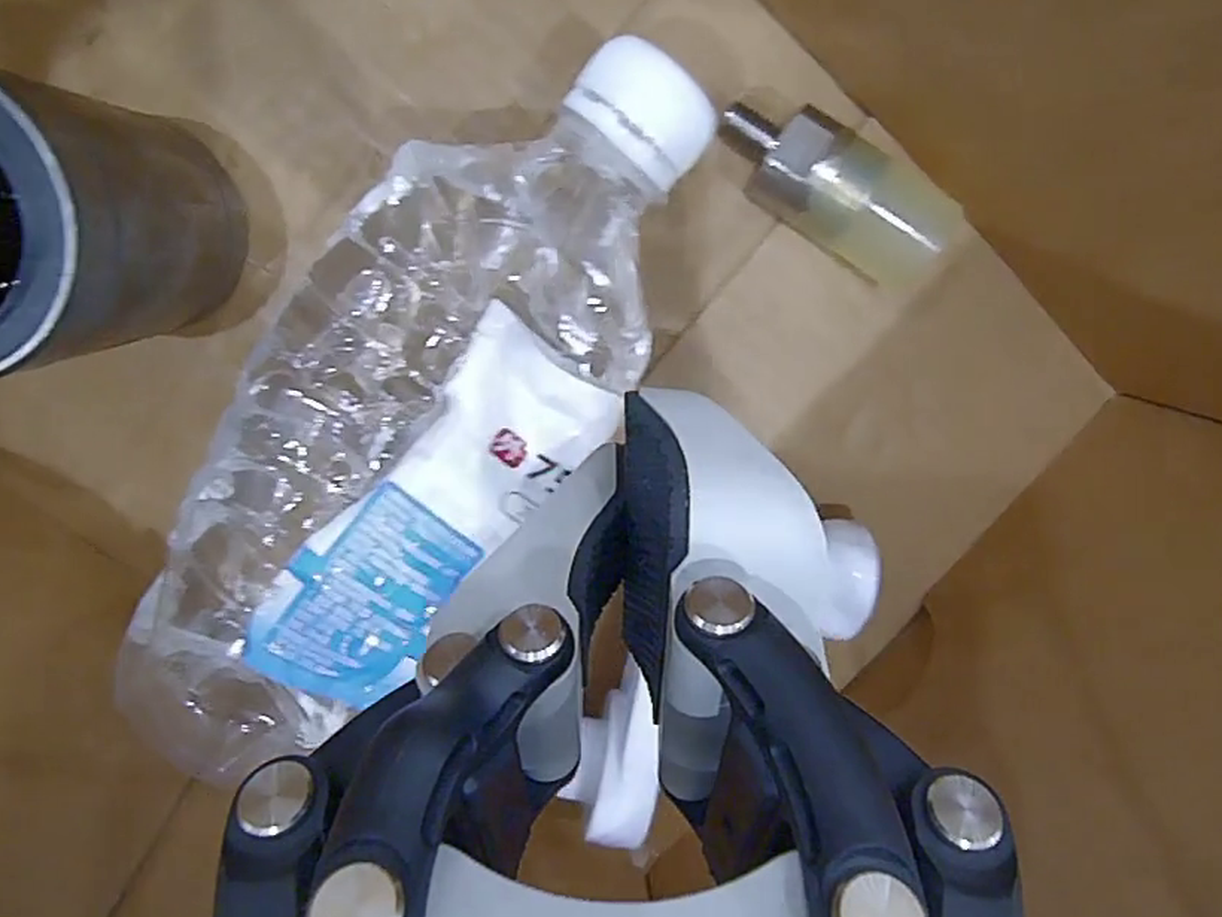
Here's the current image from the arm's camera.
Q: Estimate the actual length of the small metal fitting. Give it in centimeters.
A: ~6.2 centimetres.
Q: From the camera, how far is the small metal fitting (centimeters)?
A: ~16.5 centimetres.
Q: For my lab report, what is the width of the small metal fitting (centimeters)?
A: ~2.7 centimetres.
